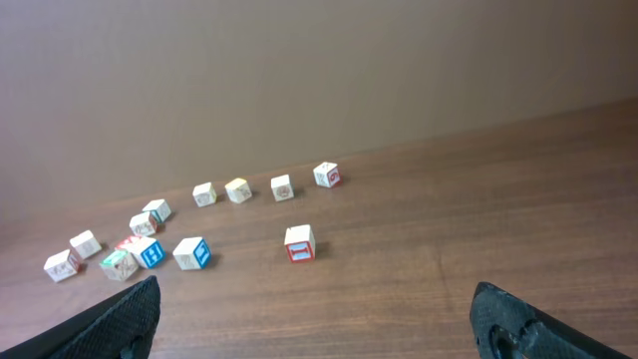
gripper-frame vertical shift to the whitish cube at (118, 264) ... 21 cm down
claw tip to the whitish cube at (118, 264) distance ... 44 cm
